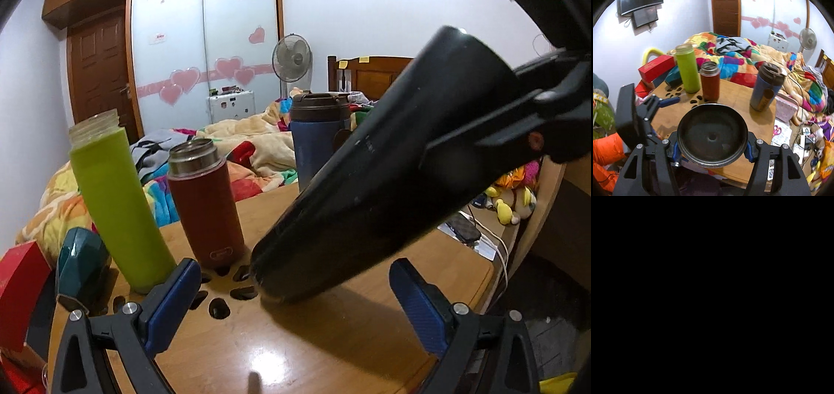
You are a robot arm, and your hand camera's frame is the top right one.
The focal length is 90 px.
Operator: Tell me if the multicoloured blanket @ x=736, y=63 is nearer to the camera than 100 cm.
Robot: Yes.
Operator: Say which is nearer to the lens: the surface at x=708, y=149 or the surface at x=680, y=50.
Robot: The surface at x=708, y=149.
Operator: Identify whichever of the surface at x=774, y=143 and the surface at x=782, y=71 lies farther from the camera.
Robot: The surface at x=774, y=143.
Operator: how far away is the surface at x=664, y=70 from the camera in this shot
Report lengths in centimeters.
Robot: 62.9 cm.
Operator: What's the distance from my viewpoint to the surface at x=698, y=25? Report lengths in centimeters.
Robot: 182.6 cm.
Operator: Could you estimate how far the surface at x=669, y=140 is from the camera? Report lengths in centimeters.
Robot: 7.8 cm.
